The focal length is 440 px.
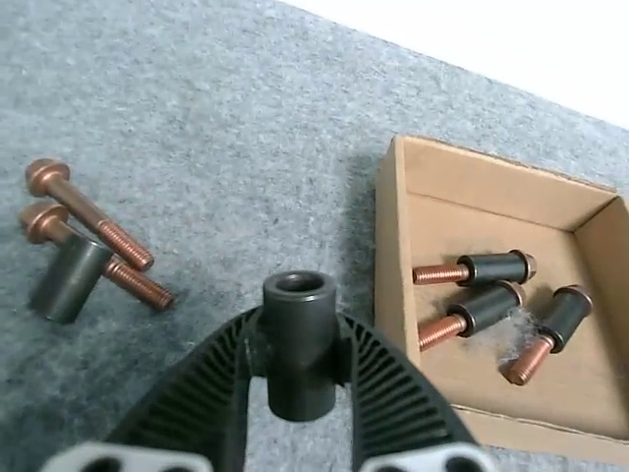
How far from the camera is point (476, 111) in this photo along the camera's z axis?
37.3cm

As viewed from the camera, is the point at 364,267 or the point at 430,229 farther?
the point at 430,229

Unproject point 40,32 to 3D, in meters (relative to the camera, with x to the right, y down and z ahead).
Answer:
(-0.183, -0.131, 0.285)

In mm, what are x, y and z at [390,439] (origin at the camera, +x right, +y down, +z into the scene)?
(12, 37, 81)

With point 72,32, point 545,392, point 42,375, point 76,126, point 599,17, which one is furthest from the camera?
point 599,17

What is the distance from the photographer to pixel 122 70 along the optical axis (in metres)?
0.283

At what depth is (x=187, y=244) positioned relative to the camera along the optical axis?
217 millimetres

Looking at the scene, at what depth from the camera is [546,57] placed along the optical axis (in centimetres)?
39.9

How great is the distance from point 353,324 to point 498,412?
125 mm

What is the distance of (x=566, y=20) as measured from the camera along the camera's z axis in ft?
1.228

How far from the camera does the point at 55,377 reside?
0.167 meters

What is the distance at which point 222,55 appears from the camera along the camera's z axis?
32.3 centimetres

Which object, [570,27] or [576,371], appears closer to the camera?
[576,371]

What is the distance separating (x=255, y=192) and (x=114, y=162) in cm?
7.5

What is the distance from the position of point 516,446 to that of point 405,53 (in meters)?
0.332

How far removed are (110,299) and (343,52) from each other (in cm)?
27.9

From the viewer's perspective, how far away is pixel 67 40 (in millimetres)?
286
